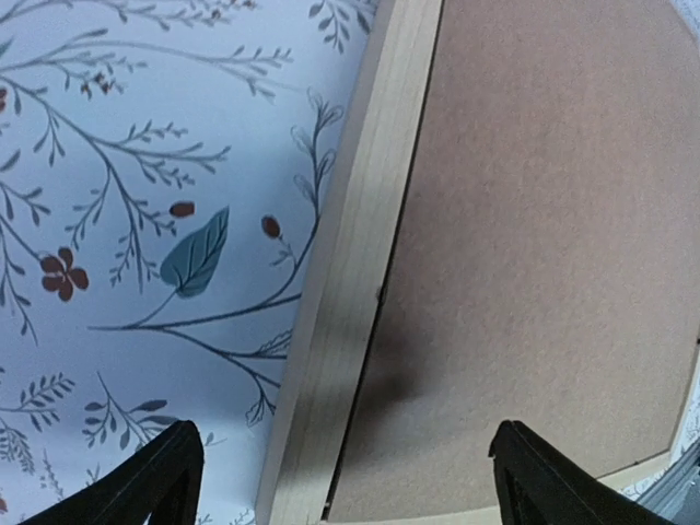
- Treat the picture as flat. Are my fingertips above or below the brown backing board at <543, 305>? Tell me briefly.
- In the picture, the fingertips are below the brown backing board at <543, 305>.
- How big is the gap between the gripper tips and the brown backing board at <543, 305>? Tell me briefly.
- It's 102 millimetres.
